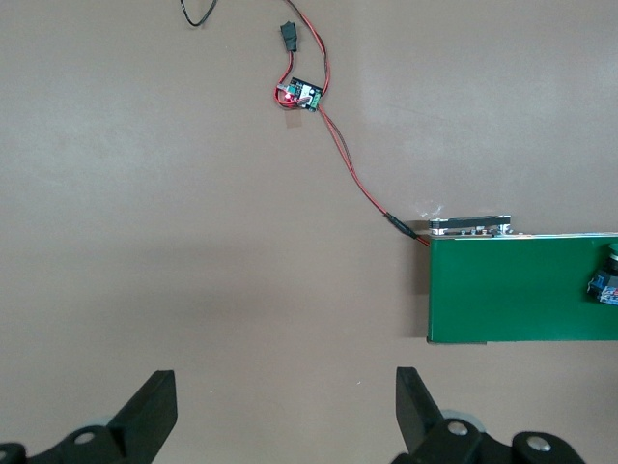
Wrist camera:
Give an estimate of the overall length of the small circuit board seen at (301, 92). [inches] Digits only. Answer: 2.1
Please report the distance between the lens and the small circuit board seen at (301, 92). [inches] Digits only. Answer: 21.2
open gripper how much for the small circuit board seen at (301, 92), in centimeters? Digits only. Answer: 3.4
